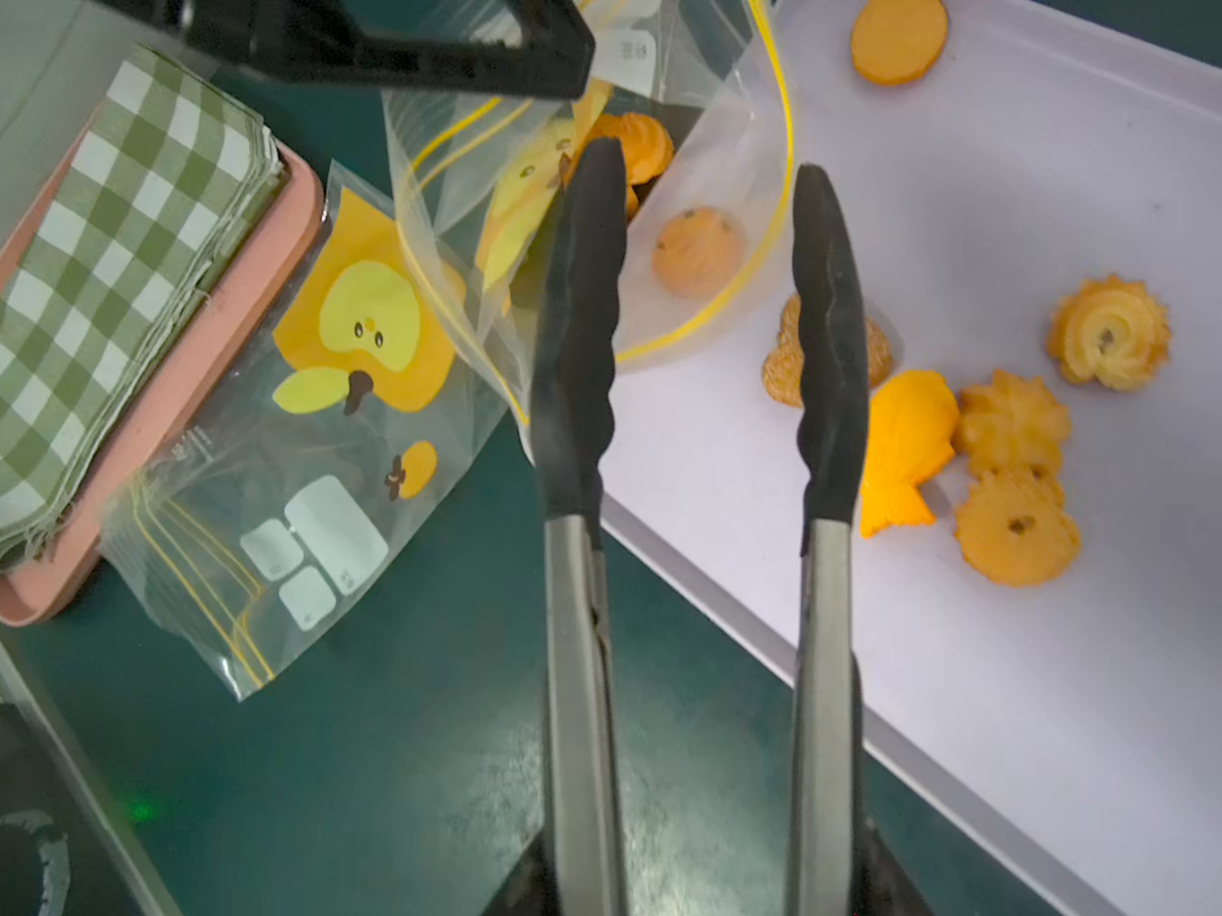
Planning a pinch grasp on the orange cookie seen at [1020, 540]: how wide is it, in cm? ~4 cm
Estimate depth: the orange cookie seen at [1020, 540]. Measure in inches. ~9 in
